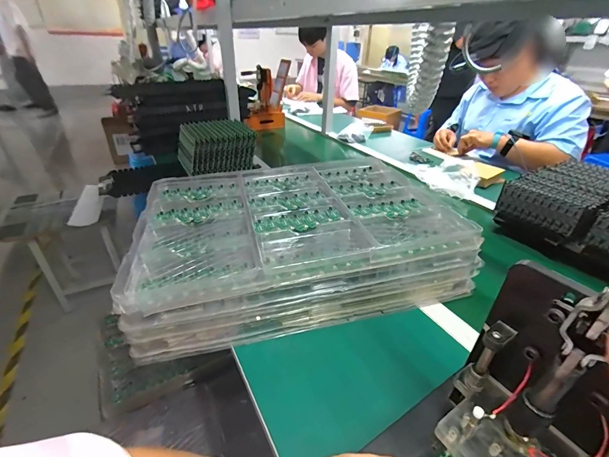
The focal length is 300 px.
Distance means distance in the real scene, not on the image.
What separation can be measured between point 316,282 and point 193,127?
824 millimetres

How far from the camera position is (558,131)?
100.8 cm

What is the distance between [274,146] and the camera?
1.45 metres

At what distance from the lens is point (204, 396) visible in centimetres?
87.3

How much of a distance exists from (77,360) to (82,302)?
0.999 ft

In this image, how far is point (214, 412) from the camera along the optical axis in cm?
85.5

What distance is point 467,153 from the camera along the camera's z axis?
1192mm

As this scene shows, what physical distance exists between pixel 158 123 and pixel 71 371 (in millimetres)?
1340

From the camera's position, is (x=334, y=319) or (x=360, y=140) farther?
(x=360, y=140)

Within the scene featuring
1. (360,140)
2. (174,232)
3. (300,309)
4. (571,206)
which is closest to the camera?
(300,309)

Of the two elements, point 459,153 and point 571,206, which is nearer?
point 571,206

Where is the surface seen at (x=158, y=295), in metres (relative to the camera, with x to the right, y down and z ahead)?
(-0.192, 0.088, 0.400)

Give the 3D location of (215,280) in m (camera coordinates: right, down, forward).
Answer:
(-0.122, 0.072, 0.417)

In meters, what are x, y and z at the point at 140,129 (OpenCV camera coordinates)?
(-0.594, -0.358, 1.101)

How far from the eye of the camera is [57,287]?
1.39 m

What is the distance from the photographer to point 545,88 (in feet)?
3.50

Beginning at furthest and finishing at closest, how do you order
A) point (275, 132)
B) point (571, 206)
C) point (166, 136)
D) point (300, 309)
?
point (275, 132), point (166, 136), point (571, 206), point (300, 309)

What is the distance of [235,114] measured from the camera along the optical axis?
1.19m

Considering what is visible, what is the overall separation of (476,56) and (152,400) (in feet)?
5.01

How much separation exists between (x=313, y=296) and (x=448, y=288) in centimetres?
24.2

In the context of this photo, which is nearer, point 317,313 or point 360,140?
point 317,313

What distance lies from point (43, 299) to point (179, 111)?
121.3 centimetres

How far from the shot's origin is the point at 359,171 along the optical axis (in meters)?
0.76
